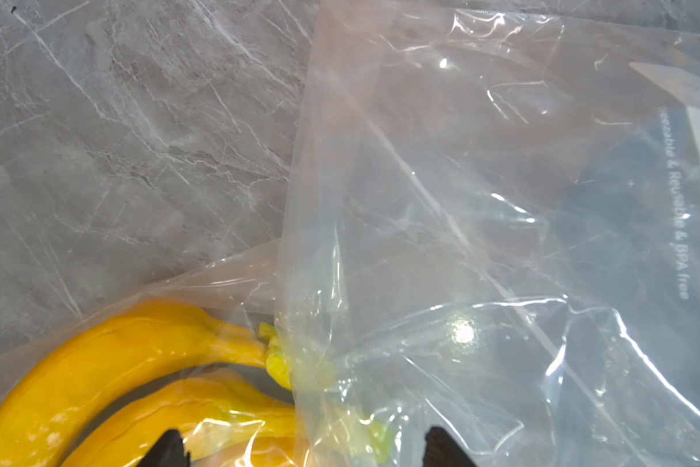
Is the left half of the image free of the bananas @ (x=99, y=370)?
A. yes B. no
B

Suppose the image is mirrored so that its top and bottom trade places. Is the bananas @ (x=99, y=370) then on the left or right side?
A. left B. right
A

